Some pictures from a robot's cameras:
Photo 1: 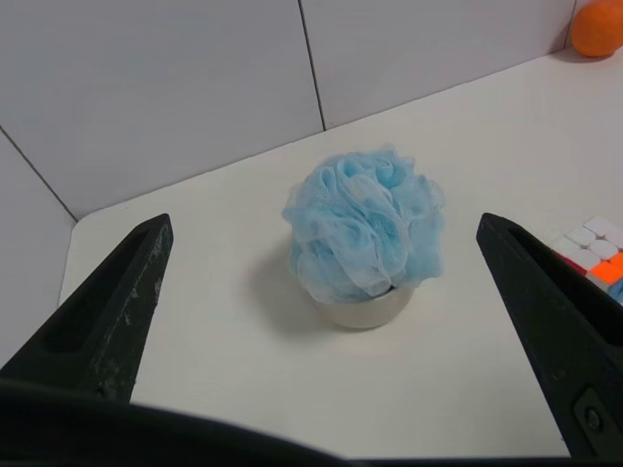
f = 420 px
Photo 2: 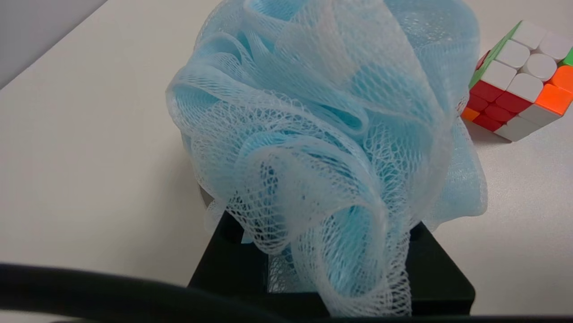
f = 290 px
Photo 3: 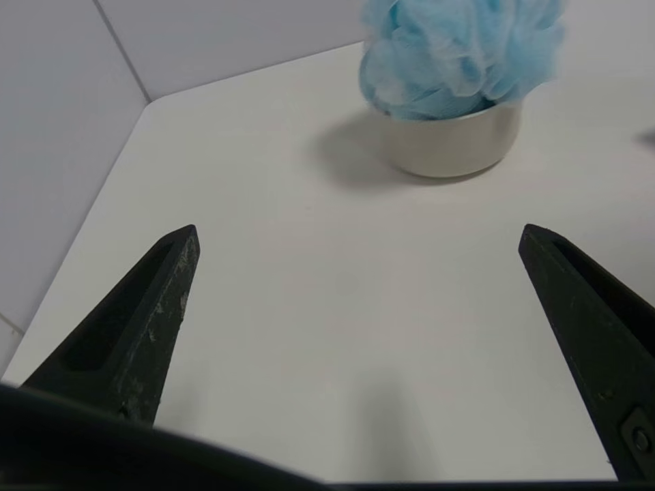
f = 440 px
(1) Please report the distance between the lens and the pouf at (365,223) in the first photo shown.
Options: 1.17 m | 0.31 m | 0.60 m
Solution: 0.31 m
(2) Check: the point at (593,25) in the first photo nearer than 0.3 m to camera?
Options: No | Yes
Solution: No
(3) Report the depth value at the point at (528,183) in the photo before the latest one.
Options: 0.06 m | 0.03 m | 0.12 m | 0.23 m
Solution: 0.23 m
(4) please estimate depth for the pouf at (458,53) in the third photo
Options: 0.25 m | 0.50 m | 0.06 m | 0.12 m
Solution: 0.25 m
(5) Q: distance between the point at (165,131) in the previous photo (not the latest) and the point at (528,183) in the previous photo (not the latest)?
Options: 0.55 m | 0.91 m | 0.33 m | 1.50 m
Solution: 0.33 m
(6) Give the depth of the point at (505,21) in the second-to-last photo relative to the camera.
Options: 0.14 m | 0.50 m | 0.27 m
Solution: 0.27 m
